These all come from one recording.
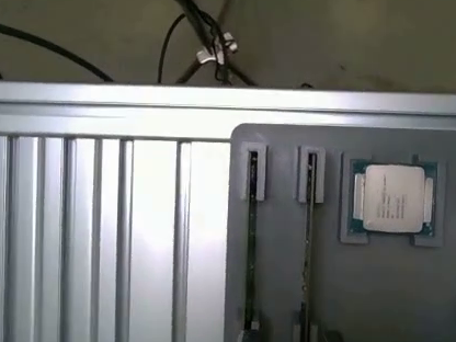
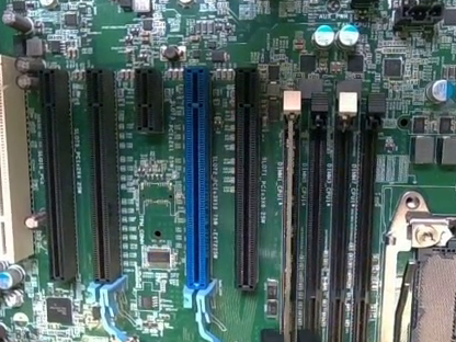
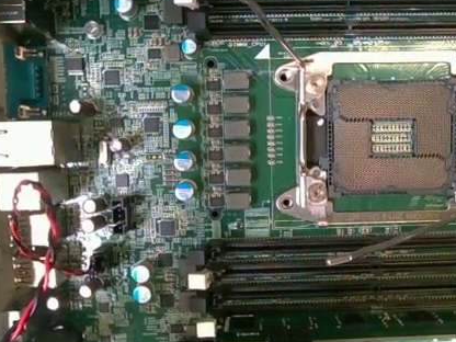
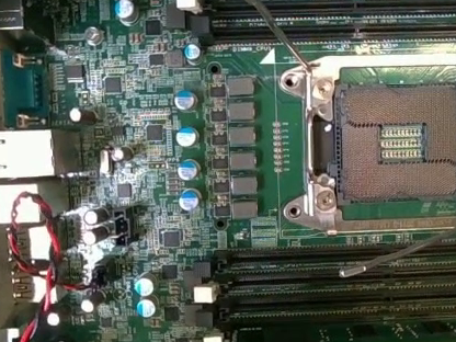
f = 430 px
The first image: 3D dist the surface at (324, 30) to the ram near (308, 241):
98.4 centimeters.
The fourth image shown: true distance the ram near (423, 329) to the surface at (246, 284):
7.6 centimeters.
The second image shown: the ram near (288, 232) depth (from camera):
17.5 centimeters.
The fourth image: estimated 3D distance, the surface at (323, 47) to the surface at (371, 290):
10.8 centimeters.
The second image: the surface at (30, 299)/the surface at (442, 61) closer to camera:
The surface at (442, 61).
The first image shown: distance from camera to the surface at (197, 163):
29.8 centimeters.
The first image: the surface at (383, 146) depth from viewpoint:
27.6 centimeters.
